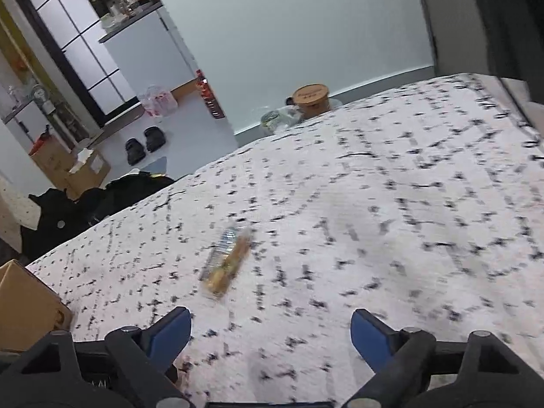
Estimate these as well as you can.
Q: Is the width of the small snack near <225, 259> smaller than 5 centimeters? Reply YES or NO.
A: YES.
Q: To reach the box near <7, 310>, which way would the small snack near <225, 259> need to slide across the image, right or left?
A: left
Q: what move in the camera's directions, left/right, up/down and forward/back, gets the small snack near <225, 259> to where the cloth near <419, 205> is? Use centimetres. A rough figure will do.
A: 13 to the right, then 4 up, then 5 back
